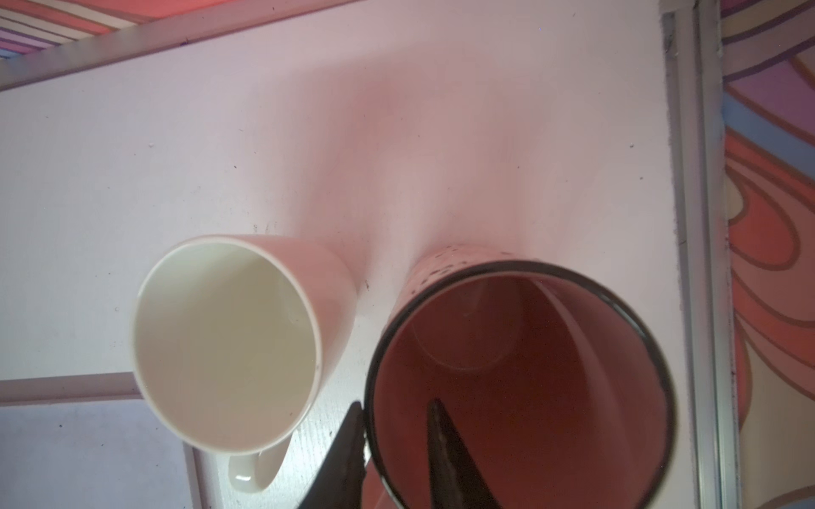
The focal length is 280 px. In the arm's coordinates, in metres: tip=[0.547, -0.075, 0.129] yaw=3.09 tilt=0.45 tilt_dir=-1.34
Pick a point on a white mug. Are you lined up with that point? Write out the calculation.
White mug: pixel (222, 354)
Going straight down, the gripper lands at: (387, 416)
Gap right in the image ≈ -0.090 m
Gap up in the image ≈ 0.001 m
Image right, in the arm's axes = (cos(yaw), sin(yaw)) = (cos(3.09), sin(3.09)) = (-0.999, 0.052)
Image up, in the arm's axes = (-sin(yaw), cos(yaw)) = (-0.052, -0.999)
Move = gap right · image right + gap up · image up = -0.090 · (-0.999, 0.052) + 0.001 · (-0.052, -0.999) = (0.090, -0.006) m
New position = tip + move = (0.547, -0.075) + (0.090, -0.006) = (0.637, -0.081) m
Length of the move = √(0.090² + (-0.006)²) = 0.090 m
Lined up (within 0.02 m)? 0.090 ≥ 0.02, so no
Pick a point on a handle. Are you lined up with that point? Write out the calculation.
Handle: pixel (253, 469)
Going straight down, the gripper lands at: (387, 416)
Gap right in the image ≈ -0.064 m
Gap up in the image ≈ -0.040 m
Image right, in the arm's axes = (cos(yaw), sin(yaw)) = (cos(3.09), sin(3.09)) = (-0.999, 0.052)
Image up, in the arm's axes = (-sin(yaw), cos(yaw)) = (-0.052, -0.999)
Move = gap right · image right + gap up · image up = -0.064 · (-0.999, 0.052) + (-0.040) · (-0.052, -0.999) = (0.066, 0.037) m
New position = tip + move = (0.547, -0.075) + (0.066, 0.037) = (0.613, -0.038) m
Length of the move = √(0.066² + 0.037²) = 0.076 m
Lined up (within 0.02 m)? 0.076 ≥ 0.02, so no
